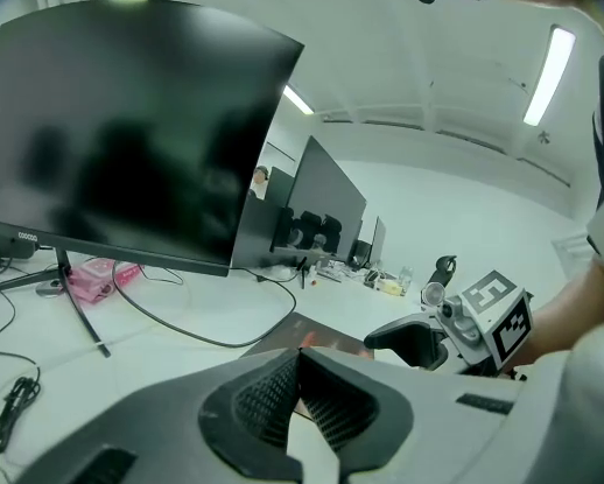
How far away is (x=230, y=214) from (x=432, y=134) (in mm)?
3934

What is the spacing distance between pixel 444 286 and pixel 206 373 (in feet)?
5.33

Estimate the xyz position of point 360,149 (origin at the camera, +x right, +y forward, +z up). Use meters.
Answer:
(1.186, 3.326, 1.877)

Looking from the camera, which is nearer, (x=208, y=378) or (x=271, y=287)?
(x=208, y=378)

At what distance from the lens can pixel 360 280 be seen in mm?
1050

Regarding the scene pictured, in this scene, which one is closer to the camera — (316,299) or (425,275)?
(316,299)

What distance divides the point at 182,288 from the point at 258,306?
18.1 centimetres

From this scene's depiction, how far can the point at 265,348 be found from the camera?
24.8 centimetres

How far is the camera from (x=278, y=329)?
0.32 meters

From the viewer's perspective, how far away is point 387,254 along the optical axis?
275.8 centimetres

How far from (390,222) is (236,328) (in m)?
3.05

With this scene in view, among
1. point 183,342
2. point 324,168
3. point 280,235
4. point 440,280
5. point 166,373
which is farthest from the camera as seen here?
point 440,280

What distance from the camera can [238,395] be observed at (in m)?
0.05

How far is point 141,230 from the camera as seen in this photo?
0.546 feet

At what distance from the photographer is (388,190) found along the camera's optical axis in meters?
2.91

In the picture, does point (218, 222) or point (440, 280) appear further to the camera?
point (440, 280)

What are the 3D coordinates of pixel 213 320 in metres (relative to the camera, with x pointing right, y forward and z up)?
(-0.161, 0.280, -0.141)

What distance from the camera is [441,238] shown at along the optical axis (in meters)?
2.34

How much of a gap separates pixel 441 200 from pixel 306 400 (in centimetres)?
330.7

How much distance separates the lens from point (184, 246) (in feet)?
0.65

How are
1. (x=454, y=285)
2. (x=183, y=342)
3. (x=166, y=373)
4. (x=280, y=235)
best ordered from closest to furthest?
(x=166, y=373) < (x=183, y=342) < (x=280, y=235) < (x=454, y=285)

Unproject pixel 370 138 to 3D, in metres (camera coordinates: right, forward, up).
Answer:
(1.379, 3.252, 2.125)

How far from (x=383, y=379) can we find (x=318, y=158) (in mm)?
581
